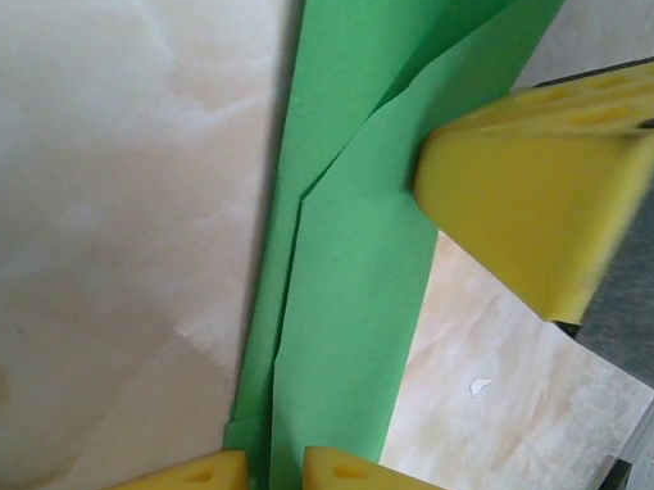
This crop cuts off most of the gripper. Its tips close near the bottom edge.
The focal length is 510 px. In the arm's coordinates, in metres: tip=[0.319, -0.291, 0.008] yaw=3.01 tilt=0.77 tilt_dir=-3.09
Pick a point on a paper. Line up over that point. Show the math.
Paper: at (402, 54)
Spot straight below the gripper: (268, 468)
Error right in the image ≈ 0.031 m
Error up in the image ≈ 0.073 m
Image right, in the arm's axes = (cos(yaw), sin(yaw)) = (cos(3.01), sin(3.01)) = (-0.991, 0.131)
Image up, in the arm's axes = (-sin(yaw), cos(yaw)) = (-0.131, -0.991)
Move = error right × image right + error up × image up = 0.031 × (-0.991, 0.131) + 0.073 × (-0.131, -0.991) = (-0.040, -0.068) m
Goal = tip + move = (0.319, -0.291) + (-0.040, -0.068) = (0.279, -0.359) m
Distance to move = √((-0.040)² + (-0.068)²) = 0.079 m
Lined up before the move (within 0.02 m)? 0.079 ≥ 0.02, so no
